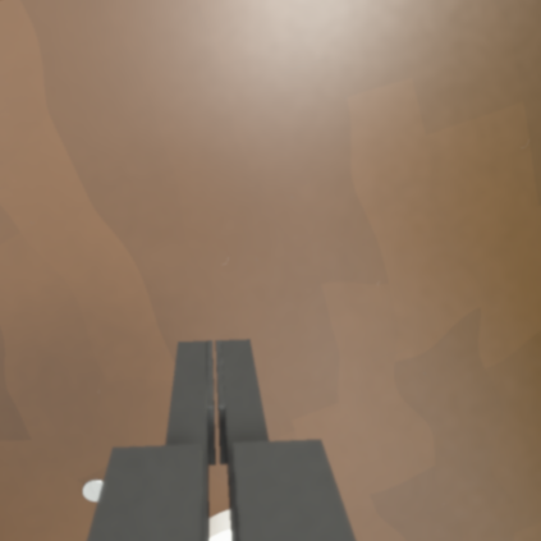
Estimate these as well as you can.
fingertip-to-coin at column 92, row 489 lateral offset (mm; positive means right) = -95
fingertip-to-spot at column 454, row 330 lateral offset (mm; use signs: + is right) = 187
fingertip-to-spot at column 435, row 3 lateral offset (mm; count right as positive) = 141
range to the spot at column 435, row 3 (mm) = 260
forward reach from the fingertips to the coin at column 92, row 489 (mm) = 137
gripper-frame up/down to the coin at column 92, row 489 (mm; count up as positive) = -207
